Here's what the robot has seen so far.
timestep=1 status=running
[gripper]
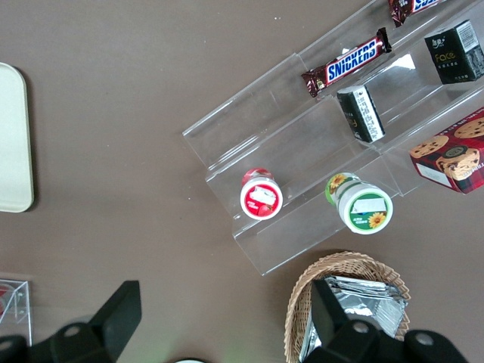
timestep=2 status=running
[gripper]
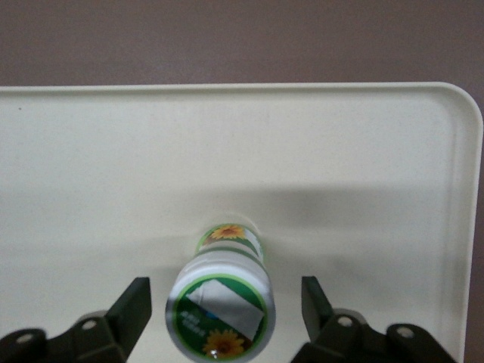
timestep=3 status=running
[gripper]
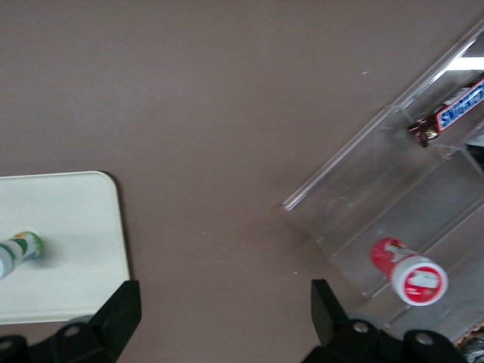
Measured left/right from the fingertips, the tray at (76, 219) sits twenty-eight centimetres left.
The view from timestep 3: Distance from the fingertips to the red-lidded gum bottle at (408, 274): twenty-six centimetres.
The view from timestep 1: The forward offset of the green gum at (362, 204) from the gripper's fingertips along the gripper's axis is sixteen centimetres.
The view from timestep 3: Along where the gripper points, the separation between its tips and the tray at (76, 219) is thirty-three centimetres.
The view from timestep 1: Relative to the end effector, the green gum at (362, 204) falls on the right.
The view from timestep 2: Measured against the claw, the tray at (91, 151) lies left.
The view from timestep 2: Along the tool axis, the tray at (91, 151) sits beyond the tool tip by seven centimetres.
